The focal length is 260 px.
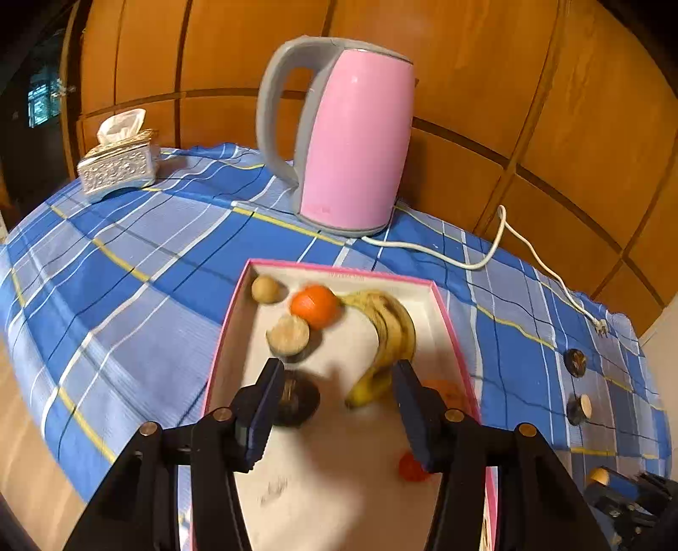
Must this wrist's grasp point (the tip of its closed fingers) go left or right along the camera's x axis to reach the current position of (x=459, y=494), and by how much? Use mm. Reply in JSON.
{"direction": "right", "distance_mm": 29}

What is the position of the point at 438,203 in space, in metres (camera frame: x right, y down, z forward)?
(0.191, -0.173, 0.443)

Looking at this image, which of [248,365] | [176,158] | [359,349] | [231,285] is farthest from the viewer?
[176,158]

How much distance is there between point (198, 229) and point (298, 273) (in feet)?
0.54

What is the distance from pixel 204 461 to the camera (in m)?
0.05

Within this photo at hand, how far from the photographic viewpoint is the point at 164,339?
7.33 inches

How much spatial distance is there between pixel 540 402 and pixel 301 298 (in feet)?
0.94

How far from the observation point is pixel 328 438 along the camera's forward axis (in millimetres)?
159

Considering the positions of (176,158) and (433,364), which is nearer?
(433,364)

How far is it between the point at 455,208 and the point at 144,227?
0.52 metres

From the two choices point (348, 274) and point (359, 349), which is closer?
point (359, 349)

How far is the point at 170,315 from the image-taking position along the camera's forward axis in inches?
8.01

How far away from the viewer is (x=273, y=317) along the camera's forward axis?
22.2cm

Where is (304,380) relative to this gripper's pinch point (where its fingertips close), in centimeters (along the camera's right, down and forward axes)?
(-2.1, 2.2, 3.4)

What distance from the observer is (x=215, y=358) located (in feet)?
0.51

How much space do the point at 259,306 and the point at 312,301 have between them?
0.202 feet

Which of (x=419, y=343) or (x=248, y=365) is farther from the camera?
(x=419, y=343)

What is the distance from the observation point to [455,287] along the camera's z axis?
301 millimetres

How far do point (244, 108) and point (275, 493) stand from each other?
0.63 meters

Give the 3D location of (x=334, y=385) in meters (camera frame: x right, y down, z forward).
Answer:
(-0.002, 0.069, 0.189)

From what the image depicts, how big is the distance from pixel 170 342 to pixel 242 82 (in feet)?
1.74

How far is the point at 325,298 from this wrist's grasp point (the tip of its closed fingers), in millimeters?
73

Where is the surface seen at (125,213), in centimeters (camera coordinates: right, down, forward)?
(-33.9, -13.1, 30.0)

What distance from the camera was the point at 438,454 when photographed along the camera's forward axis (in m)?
0.06

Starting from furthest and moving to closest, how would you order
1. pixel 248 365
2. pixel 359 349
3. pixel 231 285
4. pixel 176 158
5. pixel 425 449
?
pixel 176 158
pixel 231 285
pixel 359 349
pixel 248 365
pixel 425 449

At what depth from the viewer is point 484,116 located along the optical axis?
0.998ft

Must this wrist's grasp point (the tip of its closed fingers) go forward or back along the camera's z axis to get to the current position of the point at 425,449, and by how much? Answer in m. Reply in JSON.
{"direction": "back", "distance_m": 0.063}
